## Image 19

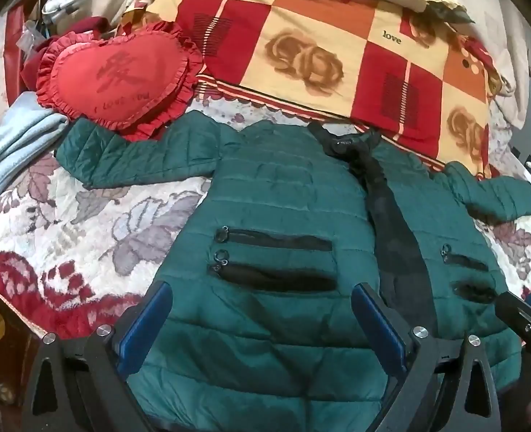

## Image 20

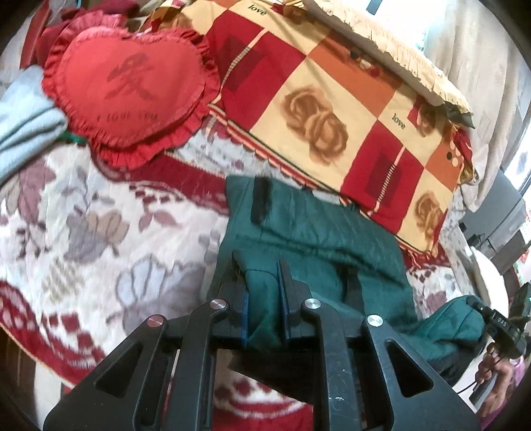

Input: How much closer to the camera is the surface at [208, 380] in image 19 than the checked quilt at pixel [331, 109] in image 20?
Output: 33.6 cm
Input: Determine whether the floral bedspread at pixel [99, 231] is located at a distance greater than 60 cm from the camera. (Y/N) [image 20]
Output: N
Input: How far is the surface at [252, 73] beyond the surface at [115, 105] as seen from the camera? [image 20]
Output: Approx. 13.3 cm
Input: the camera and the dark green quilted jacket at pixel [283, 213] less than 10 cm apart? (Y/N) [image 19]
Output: N
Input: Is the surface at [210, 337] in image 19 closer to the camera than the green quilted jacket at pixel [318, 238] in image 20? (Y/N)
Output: Y
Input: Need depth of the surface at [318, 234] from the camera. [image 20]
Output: Approx. 34.0 cm
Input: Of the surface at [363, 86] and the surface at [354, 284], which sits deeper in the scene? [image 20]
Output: The surface at [363, 86]
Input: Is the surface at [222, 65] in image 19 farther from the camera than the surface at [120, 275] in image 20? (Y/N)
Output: Y
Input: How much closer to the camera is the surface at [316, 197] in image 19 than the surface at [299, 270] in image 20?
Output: 4.5 cm
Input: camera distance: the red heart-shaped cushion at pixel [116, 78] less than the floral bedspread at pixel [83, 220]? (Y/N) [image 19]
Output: N
